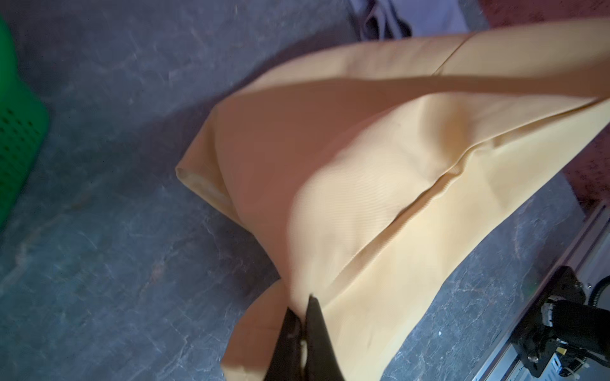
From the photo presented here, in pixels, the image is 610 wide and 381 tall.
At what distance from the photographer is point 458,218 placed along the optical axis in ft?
0.539

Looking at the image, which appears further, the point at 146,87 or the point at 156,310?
the point at 146,87

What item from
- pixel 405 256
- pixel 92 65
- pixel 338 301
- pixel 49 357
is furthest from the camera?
pixel 92 65

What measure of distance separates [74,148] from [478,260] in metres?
0.571

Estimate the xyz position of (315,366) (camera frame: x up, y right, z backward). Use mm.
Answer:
(-48, 4, -62)

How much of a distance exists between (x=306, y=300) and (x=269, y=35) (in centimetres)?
32.9

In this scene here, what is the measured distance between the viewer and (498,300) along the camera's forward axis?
361 millimetres

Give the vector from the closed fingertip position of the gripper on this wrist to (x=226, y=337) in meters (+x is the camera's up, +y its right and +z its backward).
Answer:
(-0.103, -0.085, -0.141)

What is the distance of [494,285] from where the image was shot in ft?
1.191

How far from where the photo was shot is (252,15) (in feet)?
0.980

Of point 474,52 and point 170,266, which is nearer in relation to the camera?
point 474,52

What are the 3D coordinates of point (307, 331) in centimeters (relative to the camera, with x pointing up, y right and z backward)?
(-4.7, 0.1, -7.5)

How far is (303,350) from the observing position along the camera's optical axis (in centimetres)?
7.2

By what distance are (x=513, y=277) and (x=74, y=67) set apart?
69.1cm

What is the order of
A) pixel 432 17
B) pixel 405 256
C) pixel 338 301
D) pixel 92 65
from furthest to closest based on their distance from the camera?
pixel 432 17 > pixel 92 65 > pixel 405 256 > pixel 338 301

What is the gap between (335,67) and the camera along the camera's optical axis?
21.7 centimetres

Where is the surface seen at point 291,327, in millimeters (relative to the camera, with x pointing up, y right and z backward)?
(-46, -4, -77)

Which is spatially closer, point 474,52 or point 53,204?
point 474,52

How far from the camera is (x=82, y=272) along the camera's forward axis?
0.685 feet

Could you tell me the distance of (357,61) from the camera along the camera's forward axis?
0.668 feet

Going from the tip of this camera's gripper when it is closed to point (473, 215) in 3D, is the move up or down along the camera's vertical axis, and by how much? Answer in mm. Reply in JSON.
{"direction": "up", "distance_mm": 31}

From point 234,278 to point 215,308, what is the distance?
0.112ft

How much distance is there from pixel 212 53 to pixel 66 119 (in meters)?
0.169

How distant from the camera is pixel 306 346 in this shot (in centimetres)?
7.0

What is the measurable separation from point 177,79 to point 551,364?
715 mm

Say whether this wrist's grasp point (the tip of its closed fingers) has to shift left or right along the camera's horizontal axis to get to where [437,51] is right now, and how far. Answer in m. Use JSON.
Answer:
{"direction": "right", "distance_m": 0.102}

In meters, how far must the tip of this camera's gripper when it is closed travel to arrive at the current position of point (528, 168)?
0.175
